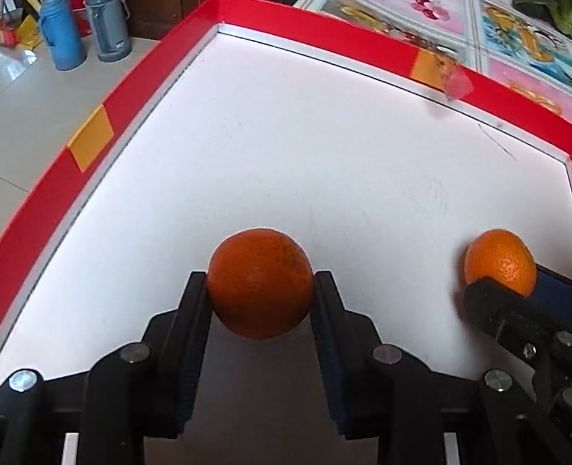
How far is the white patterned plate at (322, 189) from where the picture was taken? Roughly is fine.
I can't see the white patterned plate here.
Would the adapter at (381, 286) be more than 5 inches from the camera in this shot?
The camera can't see the adapter from here.
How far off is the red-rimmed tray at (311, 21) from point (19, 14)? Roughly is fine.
Around 82 inches.
